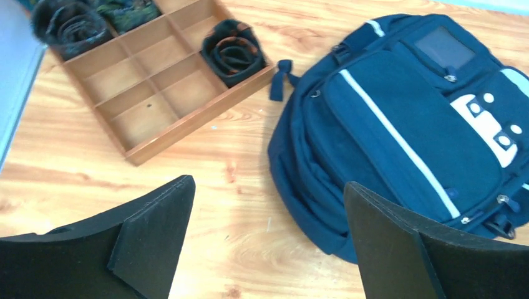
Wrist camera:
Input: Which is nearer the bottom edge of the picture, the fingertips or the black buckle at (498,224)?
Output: the black buckle at (498,224)
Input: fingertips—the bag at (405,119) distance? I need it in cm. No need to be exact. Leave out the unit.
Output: 27
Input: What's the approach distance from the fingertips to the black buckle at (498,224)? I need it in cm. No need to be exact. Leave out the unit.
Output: 8
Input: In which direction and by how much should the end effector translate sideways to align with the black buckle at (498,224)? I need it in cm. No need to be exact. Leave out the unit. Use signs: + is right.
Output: 30
